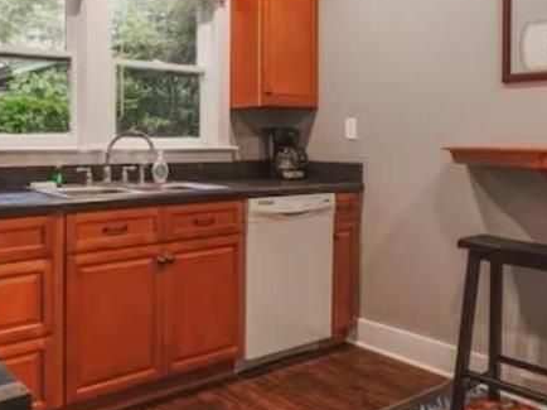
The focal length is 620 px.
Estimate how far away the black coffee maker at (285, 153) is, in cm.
374.8
